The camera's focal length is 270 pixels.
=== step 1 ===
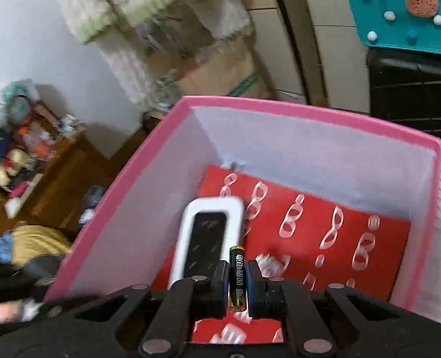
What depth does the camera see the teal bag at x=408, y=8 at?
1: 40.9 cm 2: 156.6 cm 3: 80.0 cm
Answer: 1
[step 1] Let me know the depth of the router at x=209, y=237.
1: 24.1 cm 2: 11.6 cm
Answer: 1
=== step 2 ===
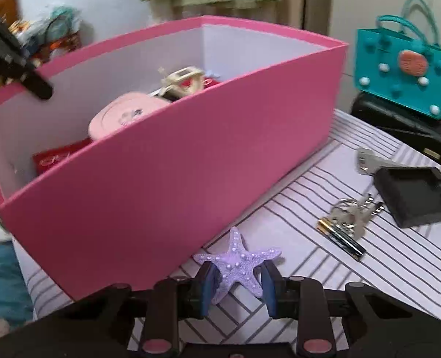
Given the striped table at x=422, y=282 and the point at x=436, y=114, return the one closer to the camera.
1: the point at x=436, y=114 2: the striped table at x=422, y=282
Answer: 2
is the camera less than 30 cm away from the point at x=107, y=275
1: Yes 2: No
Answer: 1
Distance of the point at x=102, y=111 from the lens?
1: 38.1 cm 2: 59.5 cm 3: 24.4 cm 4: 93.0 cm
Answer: 3
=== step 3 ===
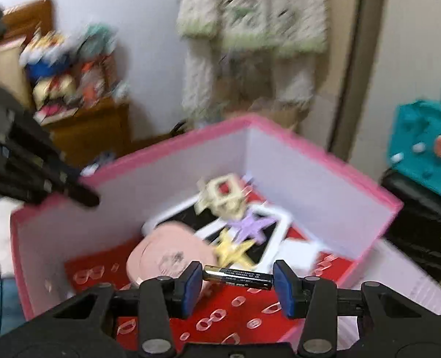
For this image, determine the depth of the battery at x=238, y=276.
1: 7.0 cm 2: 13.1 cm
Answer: 2
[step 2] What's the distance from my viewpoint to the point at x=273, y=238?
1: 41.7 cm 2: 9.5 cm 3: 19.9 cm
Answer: 3
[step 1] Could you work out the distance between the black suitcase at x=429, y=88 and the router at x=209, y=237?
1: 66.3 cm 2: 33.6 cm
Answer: 1
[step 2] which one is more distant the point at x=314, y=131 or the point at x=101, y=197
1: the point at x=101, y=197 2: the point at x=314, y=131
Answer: 2
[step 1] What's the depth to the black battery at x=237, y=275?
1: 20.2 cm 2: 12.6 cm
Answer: 2
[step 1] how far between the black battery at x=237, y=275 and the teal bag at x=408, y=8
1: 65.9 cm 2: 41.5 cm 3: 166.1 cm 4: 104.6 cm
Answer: 1
